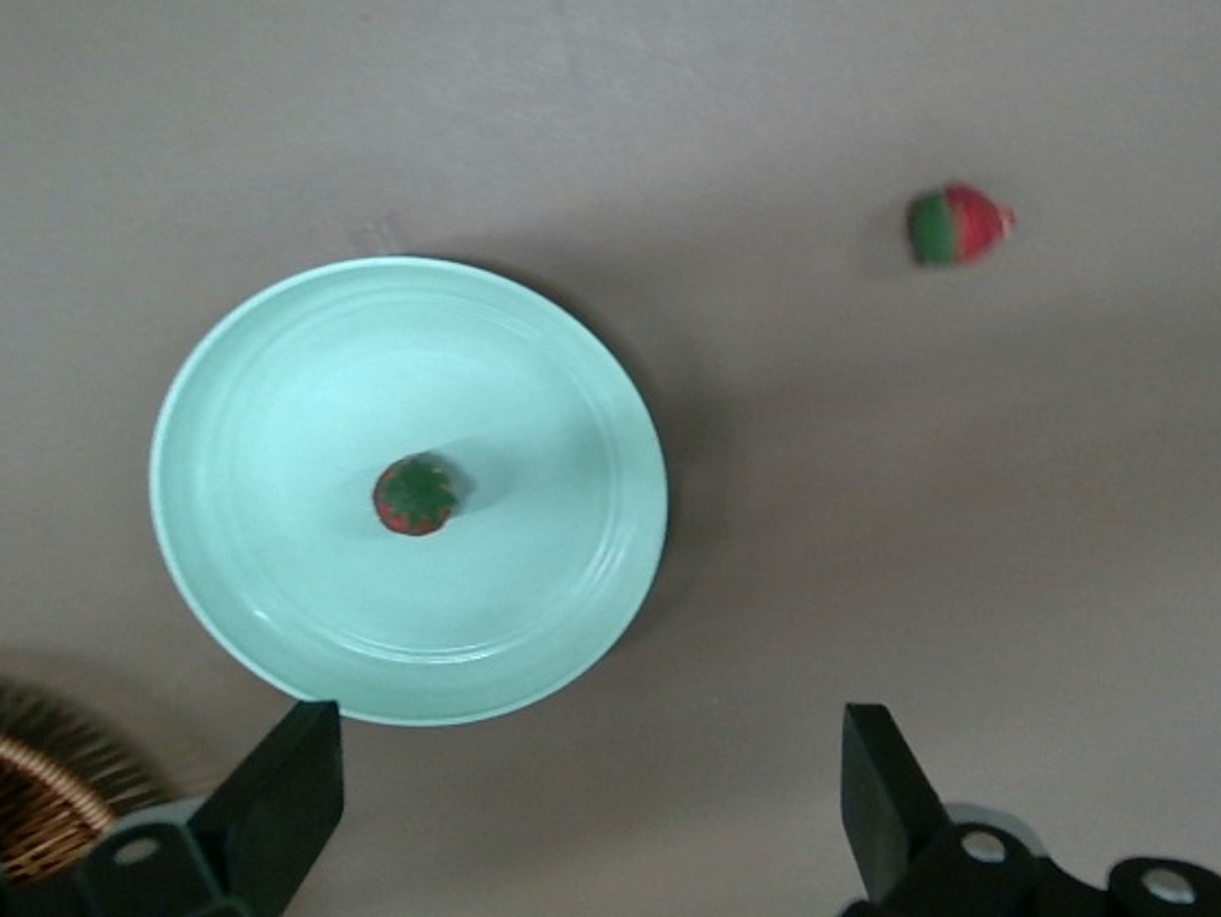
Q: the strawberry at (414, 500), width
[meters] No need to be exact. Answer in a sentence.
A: The real-world width of the strawberry at (414, 500) is close to 0.03 meters.
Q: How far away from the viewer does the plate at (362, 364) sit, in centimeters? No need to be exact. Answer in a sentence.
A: In camera coordinates, the plate at (362, 364) has a depth of 33 centimeters.
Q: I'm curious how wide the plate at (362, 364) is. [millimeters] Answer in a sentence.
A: For the plate at (362, 364), the width is 198 millimeters.
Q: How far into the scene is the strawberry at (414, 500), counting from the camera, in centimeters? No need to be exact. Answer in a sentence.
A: The strawberry at (414, 500) has a depth from the camera of 33 centimeters.
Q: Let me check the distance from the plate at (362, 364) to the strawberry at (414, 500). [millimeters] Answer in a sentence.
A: Going straight from the plate at (362, 364) to the strawberry at (414, 500) covers 58 millimeters.
